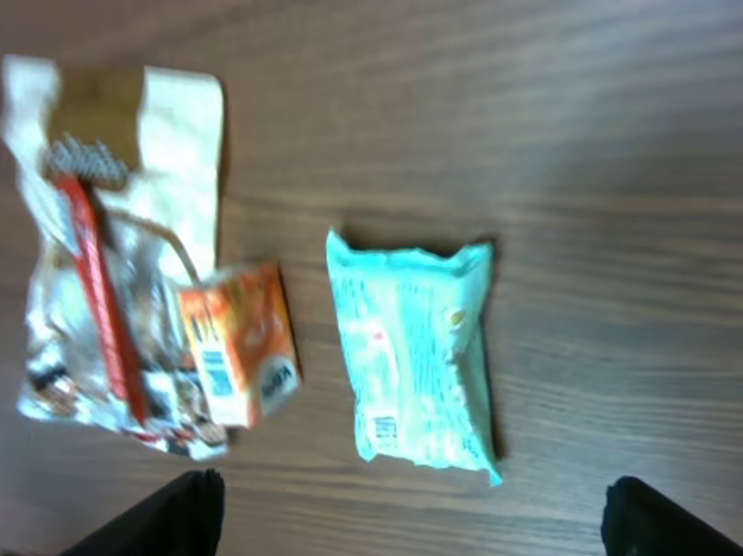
If a hand at the photo's centre retreats from the small orange box at (x=236, y=315), does it go left or right? Answer: right
Which would be the incorrect pick if the instruction was 'take the one on the left in this view', the barcode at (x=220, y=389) or the teal packet at (x=408, y=293)? Answer: the teal packet
With pixel x growing to the right, is the x of the teal packet at (x=408, y=293) minus the x of the barcode negative or positive? Answer: positive
If the small orange box at (x=236, y=315) were dragged vertically to the bottom of the photo, would the bottom-right quarter contain it? Answer: no
